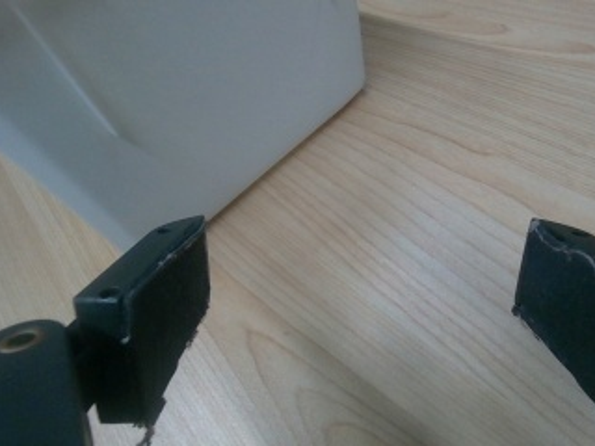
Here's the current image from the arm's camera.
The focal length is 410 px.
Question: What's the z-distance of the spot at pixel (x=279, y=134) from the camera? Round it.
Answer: About 0.19 metres.

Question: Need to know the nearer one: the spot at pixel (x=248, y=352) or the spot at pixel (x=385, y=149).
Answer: The spot at pixel (x=248, y=352).

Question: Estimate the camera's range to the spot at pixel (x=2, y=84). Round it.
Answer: About 0.12 metres.

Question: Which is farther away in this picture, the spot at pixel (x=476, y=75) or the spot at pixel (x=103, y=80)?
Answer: The spot at pixel (x=476, y=75).

